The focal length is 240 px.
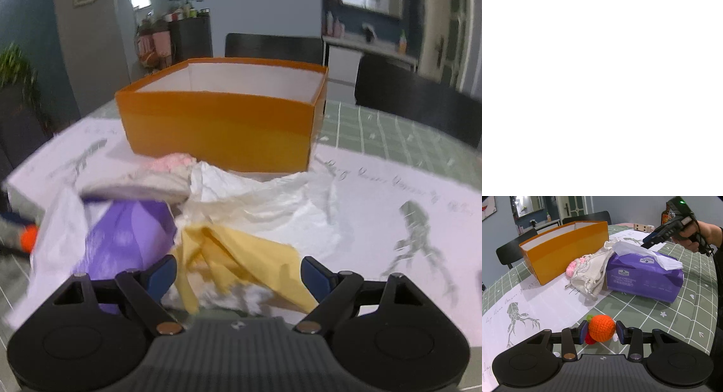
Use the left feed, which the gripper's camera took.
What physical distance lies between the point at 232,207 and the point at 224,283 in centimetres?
6.9

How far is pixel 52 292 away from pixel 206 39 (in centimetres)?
371.5

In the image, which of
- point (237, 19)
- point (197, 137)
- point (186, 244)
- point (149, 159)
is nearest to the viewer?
point (186, 244)

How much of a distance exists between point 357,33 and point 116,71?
2574mm

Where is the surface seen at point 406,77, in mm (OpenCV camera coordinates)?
(464, -335, 481)

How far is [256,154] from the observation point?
0.946 ft

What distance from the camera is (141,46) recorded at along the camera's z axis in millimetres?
2377

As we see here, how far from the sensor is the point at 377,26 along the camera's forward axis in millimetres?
1489

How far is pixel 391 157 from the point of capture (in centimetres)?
35.4

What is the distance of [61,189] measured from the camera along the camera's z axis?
153 millimetres

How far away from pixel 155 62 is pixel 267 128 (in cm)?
295.9

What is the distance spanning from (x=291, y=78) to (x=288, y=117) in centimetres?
21.1

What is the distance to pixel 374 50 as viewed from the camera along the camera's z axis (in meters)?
1.366

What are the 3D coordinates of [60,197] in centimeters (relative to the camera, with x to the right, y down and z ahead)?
(-14.3, 0.0, 14.9)

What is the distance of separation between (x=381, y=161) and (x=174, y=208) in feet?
1.097

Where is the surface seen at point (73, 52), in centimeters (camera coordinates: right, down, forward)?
(-166.2, -144.3, 157.9)

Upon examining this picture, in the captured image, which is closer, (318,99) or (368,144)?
(318,99)

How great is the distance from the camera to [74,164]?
382mm

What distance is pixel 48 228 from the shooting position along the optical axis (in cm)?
13.1

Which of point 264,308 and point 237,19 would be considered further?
point 237,19

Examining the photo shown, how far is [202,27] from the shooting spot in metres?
2.769

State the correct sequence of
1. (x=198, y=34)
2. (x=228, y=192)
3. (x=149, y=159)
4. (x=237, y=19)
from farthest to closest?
(x=198, y=34), (x=237, y=19), (x=149, y=159), (x=228, y=192)

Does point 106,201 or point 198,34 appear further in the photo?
point 198,34
